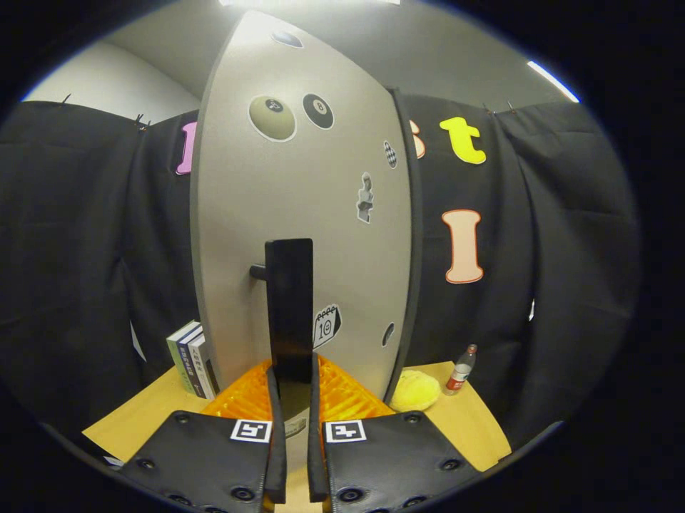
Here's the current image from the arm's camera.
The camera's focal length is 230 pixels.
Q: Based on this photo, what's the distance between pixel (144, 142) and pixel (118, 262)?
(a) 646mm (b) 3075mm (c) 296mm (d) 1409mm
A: (a)
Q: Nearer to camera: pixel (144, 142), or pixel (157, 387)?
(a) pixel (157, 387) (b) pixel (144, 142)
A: (a)
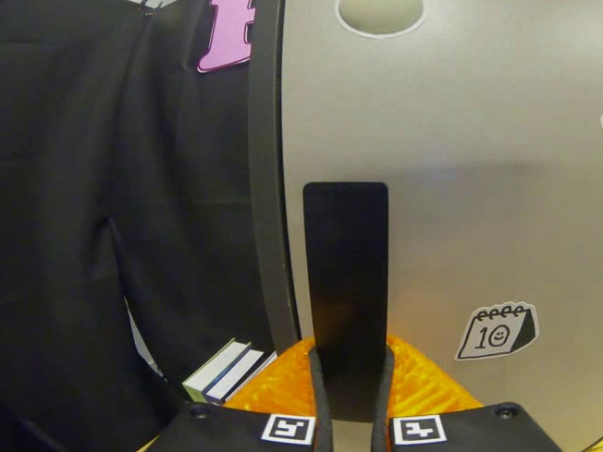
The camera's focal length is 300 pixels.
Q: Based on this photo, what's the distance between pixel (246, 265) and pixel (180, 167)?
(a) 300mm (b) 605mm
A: (a)
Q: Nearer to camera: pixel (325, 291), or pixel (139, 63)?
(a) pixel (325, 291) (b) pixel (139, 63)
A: (a)
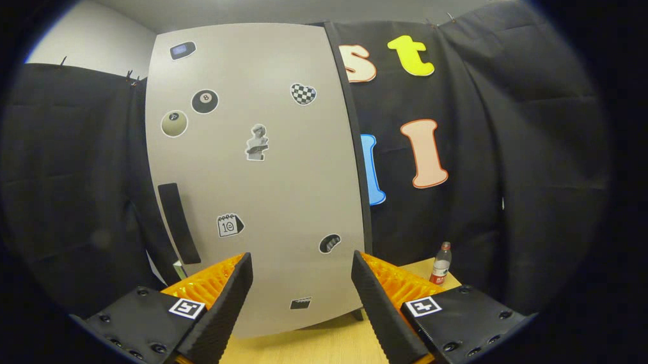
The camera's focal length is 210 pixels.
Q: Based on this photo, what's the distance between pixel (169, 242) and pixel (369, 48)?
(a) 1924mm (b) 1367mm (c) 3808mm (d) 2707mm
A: (b)
